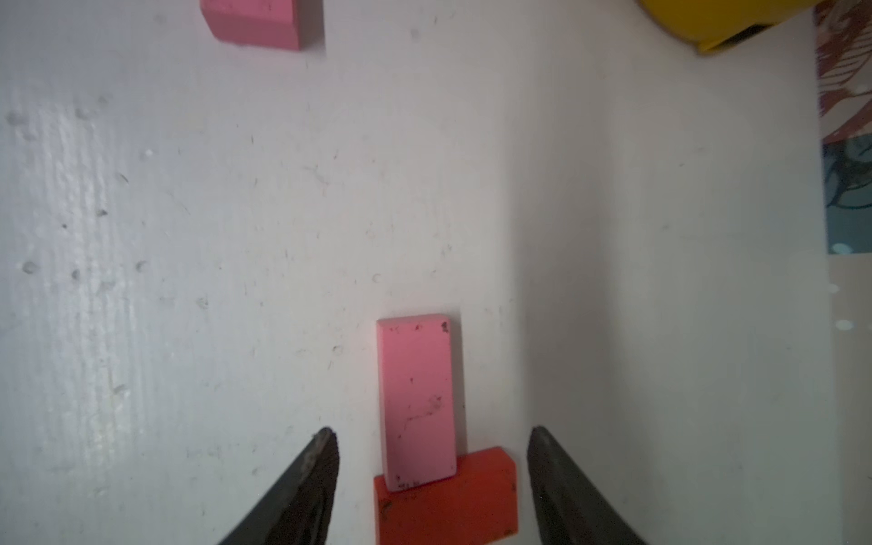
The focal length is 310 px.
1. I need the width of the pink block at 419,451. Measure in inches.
1.2in
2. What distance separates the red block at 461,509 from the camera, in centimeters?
12.5cm
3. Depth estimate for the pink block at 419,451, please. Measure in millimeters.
121mm
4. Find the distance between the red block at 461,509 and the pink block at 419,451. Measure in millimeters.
31mm
